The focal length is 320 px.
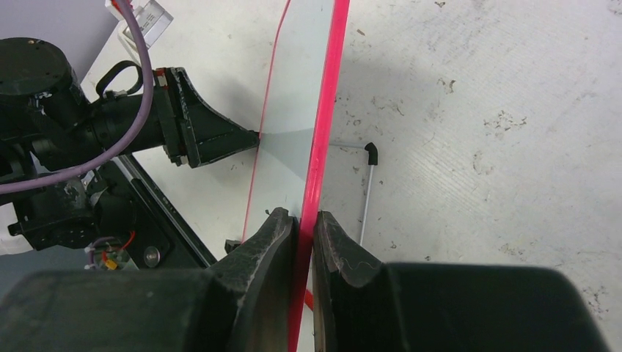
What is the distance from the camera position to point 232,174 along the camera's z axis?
0.43 metres

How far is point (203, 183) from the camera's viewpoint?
450 millimetres

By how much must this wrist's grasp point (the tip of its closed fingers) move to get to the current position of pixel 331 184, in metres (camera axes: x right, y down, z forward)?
(0.031, -0.008, 0.231)

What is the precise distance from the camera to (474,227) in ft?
1.05

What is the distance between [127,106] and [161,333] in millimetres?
322

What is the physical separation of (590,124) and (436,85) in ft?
0.47

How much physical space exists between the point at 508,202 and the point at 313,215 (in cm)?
27.2

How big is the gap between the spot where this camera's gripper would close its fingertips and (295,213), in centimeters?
1.2

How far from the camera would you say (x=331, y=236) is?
102 mm

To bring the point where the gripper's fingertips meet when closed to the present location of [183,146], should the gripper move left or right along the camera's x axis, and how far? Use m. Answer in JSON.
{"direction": "left", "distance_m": 0.124}

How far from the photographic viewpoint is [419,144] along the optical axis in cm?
34.7

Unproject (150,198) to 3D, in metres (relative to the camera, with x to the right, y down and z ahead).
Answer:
(-0.239, 0.035, 0.480)

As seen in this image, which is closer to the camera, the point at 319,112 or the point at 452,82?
the point at 319,112

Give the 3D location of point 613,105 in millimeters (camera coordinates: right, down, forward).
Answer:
(280, -64, 289)

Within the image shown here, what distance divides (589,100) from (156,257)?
0.55 m

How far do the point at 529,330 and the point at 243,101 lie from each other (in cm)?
43.9

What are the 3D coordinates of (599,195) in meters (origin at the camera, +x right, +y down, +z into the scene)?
(0.265, 0.018, 0.286)

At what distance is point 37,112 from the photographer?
9.23 inches

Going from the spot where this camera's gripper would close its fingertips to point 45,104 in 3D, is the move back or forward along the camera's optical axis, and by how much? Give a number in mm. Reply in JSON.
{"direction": "forward", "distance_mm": 86}

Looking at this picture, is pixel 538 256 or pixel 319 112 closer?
pixel 319 112

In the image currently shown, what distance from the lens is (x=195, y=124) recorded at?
33.0 centimetres

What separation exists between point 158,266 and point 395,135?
379mm

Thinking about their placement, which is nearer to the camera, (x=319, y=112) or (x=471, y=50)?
(x=319, y=112)

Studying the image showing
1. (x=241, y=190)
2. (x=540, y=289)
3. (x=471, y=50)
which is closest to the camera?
(x=540, y=289)

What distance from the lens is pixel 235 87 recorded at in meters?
0.45

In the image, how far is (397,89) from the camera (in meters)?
0.36

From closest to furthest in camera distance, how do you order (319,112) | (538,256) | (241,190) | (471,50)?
(319,112), (538,256), (471,50), (241,190)
